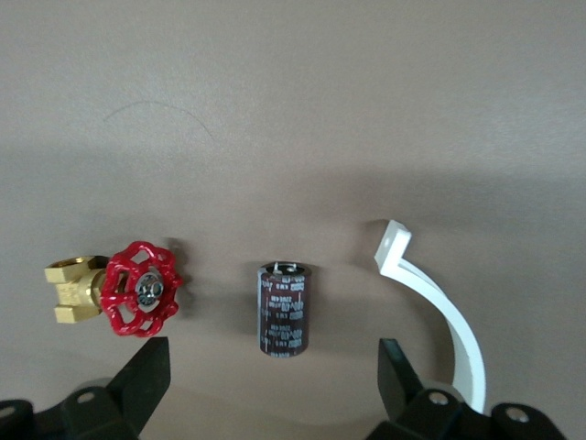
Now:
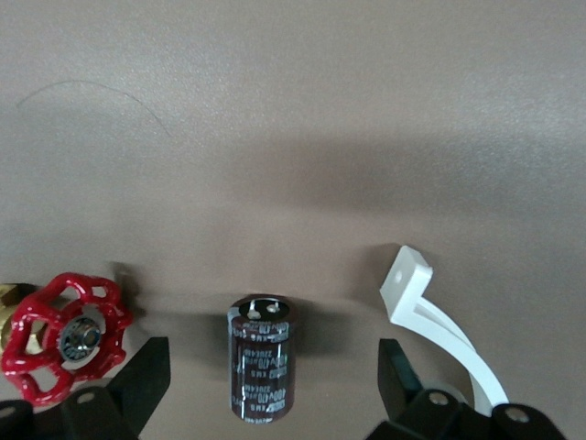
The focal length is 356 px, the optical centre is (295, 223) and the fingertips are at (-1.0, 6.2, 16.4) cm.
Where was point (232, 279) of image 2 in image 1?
[259, 248]
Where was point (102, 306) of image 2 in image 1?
[162, 268]
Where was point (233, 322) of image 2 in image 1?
[261, 276]
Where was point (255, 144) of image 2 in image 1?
[278, 145]
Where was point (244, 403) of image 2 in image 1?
[270, 340]
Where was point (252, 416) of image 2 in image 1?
[276, 351]
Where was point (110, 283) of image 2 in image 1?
[167, 252]
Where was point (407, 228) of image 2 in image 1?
[394, 207]
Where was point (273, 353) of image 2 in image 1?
[293, 299]
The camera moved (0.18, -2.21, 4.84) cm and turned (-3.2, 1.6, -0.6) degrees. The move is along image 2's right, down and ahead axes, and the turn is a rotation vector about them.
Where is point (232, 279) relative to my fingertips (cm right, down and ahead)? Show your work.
In image 1: (259, 248)
Lens distortion: small
Corrected for the turn = (259, 248) rotated by (3.2, -1.6, 0.6) degrees = (249, 228)
Parallax in y = 228 - 279 = -51 px
Pixels from centre = 228 - 223 = 5 px
Depth = (focal length * move down - pixels from centre * move ahead) / parallax = (356 * (-2.21) - 5 * 4.84) / (-51) = (-786.76 - 24.2) / (-51) = -810.96 / (-51) = 15.9 cm
Right of the camera = (x - centre x) * depth / focal length = (232 - 295) * 15.9 / 356 = -2.8 cm
Down from the camera = (y - centre y) * depth / focal length = (279 - 223) * 15.9 / 356 = 2.5 cm
From the fingertips = (right, down, depth) - fingertips = (-2.8, 2.5, 15.9) - (-1.0, 6.2, 16.4) = (-1.8, -3.7, -0.5) cm
If I closed now, would that point be between the fingertips? no
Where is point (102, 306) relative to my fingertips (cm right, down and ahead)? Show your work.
In image 1: (162, 268)
Lens distortion: small
Corrected for the turn = (162, 268) rotated by (3.2, -1.6, 0.6) degrees = (151, 247)
Parallax in y = 247 - 306 = -59 px
Pixels from centre = 247 - 223 = 24 px
Depth = (focal length * move down - pixels from centre * move ahead) / parallax = (356 * (-2.21) - 24 * 4.84) / (-59) = (-786.76 - 116.16) / (-59) = -902.92 / (-59) = 15.3 cm
Right of the camera = (x - centre x) * depth / focal length = (102 - 295) * 15.3 / 356 = -8.3 cm
Down from the camera = (y - centre y) * depth / focal length = (306 - 223) * 15.3 / 356 = 3.6 cm
From the fingertips = (right, down, depth) - fingertips = (-8.3, 3.6, 15.3) - (-1.0, 6.2, 16.4) = (-7.3, -2.6, -1.1) cm
If I closed now, would that point be between the fingertips? no
